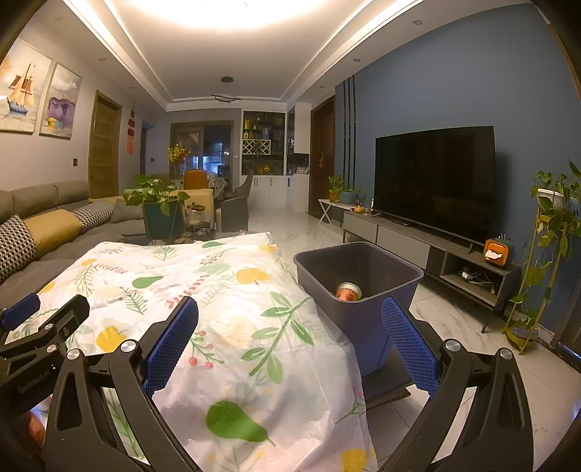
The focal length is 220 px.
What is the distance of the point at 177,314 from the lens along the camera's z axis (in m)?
0.089

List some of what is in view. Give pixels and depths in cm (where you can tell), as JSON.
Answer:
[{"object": "tall plant stand", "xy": [553, 271]}, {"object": "grey plastic bin", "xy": [367, 291], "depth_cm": 57.6}, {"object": "TV", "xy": [436, 182], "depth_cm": 150.6}, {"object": "orange can", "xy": [348, 291], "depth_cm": 53.9}, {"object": "low console", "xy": [429, 254], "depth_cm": 137.5}]

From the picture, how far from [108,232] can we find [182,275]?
1.576 m

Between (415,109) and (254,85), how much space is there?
3.166m

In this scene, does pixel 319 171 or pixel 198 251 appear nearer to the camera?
pixel 198 251

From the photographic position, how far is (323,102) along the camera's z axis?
3.680 metres

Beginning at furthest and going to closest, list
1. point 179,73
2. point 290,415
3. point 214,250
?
1. point 179,73
2. point 214,250
3. point 290,415

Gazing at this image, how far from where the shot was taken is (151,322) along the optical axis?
0.306 metres

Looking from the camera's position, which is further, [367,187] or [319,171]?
[319,171]

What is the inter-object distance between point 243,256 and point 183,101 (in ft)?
16.671

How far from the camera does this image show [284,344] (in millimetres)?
300

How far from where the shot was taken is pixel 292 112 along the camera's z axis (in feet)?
14.523

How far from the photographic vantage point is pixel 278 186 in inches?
197.81

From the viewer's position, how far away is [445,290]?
1.386 meters

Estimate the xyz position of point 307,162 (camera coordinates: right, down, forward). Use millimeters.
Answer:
(364, -1651, 4666)

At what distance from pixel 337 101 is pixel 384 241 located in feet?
8.662

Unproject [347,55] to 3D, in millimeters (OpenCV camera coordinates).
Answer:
(708, -2302, 2058)

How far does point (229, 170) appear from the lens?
4.829m
